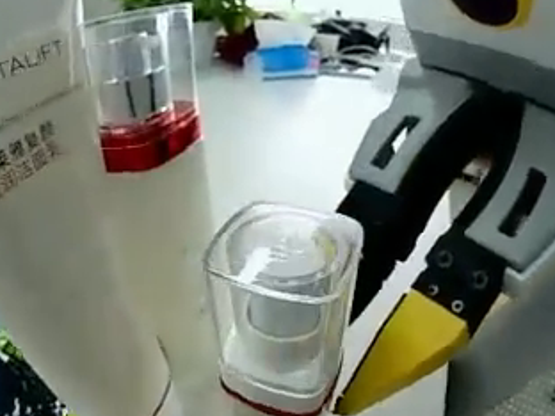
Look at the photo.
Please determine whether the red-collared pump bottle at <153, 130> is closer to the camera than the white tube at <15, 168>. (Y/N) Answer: N
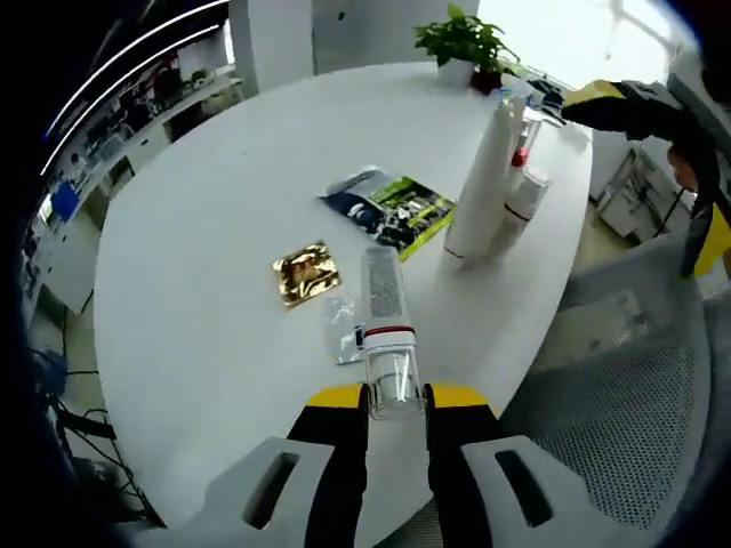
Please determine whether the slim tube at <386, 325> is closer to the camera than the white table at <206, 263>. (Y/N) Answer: Y
